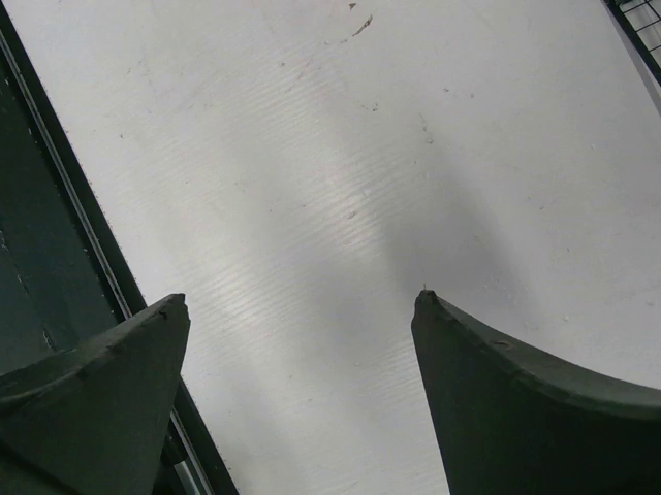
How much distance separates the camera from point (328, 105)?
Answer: 30.7 cm.
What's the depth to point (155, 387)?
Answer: 11.3 cm.
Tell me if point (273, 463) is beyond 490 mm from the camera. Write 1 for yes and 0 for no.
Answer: 0
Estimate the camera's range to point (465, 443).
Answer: 10.5 cm.
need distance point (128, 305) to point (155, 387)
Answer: 24.7 cm.
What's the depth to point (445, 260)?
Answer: 30.1 cm.
